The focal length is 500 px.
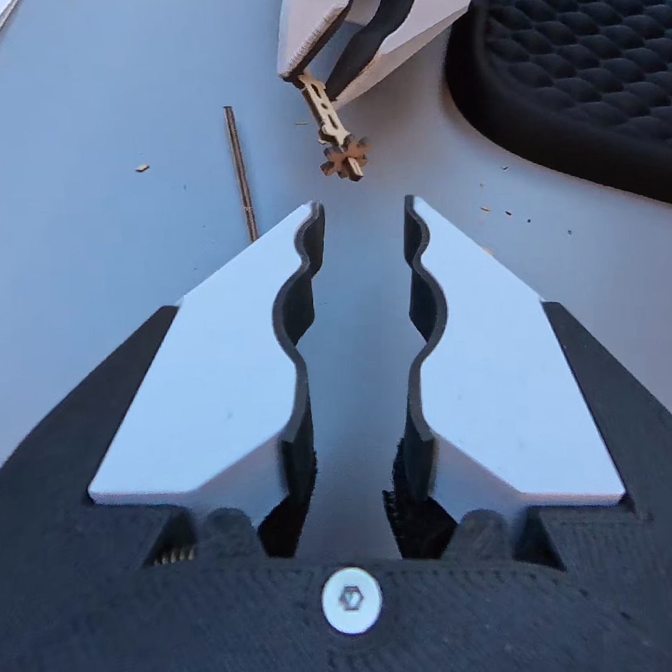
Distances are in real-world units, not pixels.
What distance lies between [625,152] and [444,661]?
7.90 inches

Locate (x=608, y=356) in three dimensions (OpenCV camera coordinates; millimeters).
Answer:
(45, 3, 82)

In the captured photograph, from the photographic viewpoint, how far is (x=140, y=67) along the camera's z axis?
19.4 centimetres

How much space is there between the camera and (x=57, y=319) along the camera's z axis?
0.162 metres

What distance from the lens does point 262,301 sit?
0.097 metres

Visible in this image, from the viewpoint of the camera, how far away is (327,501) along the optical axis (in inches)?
6.13

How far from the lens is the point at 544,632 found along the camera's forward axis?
0.052m

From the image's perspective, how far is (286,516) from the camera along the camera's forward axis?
154mm

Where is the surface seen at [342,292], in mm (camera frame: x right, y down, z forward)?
(3, -17, 175)

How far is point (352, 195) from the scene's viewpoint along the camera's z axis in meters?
0.186

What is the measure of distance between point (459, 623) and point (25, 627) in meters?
0.044

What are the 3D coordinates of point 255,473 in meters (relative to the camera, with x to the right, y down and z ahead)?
(-0.011, 0.018, 0.073)

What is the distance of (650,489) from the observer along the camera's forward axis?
6.6 centimetres

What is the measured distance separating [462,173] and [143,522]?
172 mm

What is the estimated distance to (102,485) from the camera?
7.1 centimetres
